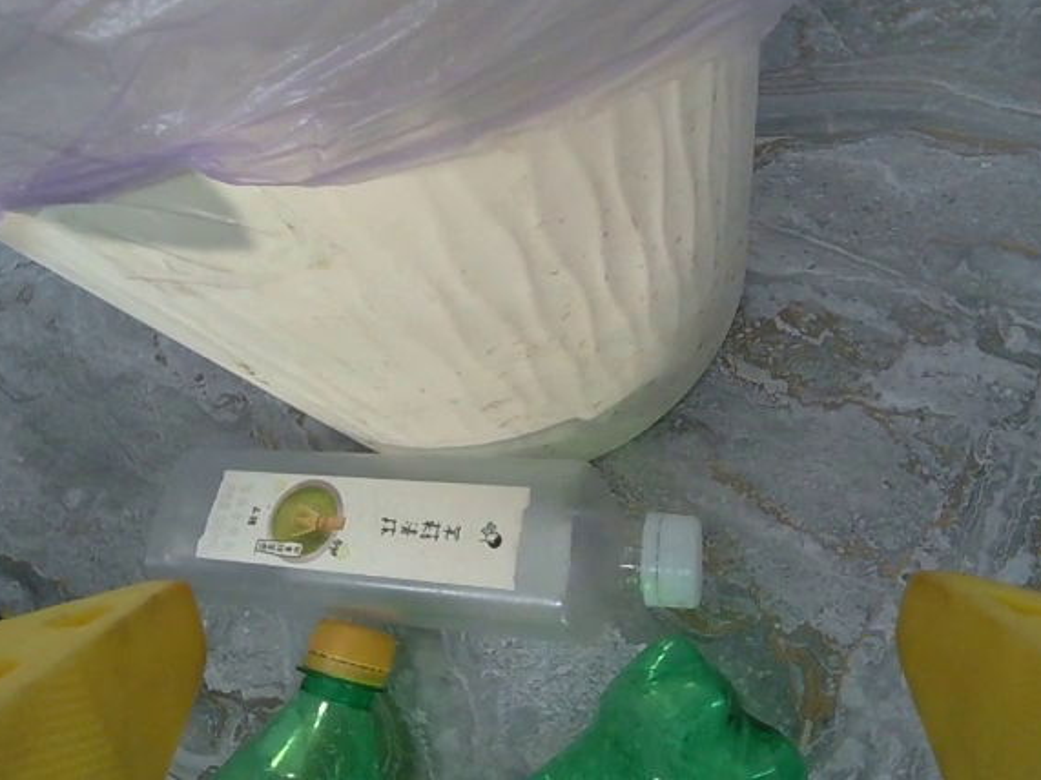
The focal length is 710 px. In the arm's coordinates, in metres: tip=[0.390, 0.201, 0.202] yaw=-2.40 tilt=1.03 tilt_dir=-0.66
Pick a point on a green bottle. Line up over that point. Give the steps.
Green bottle: at (673, 720)
Where the gripper would land: (679, 702)
Error right in the picture ≈ -0.002 m
Error up in the picture ≈ -0.004 m
Picture right, in the arm's axes = (cos(yaw), sin(yaw)) = (cos(-2.40), sin(-2.40)) = (-0.737, -0.675)
Picture up, in the arm's axes = (-sin(yaw), cos(yaw)) = (0.675, -0.737)
Move = error right × picture right + error up × picture up = -0.002 × (-0.737, -0.675) + (-0.004) × (0.675, -0.737) = (-0.001, 0.004) m
Target = tip + move = (0.390, 0.201) + (-0.001, 0.004) = (0.389, 0.205) m
Length of the move = √((-0.001)² + 0.004²) = 0.004 m
Lined up before the move (within 0.02 m)? 0.004 < 0.02, so yes
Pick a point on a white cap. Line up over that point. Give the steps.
White cap: at (673, 538)
Where the gripper would land: (679, 702)
Error right in the picture ≈ 0.003 m
Error up in the picture ≈ 0.049 m
Picture right, in the arm's axes = (cos(yaw), sin(yaw)) = (cos(-2.40), sin(-2.40)) = (-0.737, -0.675)
Picture up, in the arm's axes = (-sin(yaw), cos(yaw)) = (0.675, -0.737)
Move = error right × picture right + error up × picture up = 0.003 × (-0.737, -0.675) + 0.049 × (0.675, -0.737) = (0.031, -0.038) m
Target = tip + move = (0.390, 0.201) + (0.031, -0.038) = (0.421, 0.163) m
Length of the move = √(0.031² + (-0.038)²) = 0.049 m
Lined up before the move (within 0.02 m)? 0.049 ≥ 0.02, so no
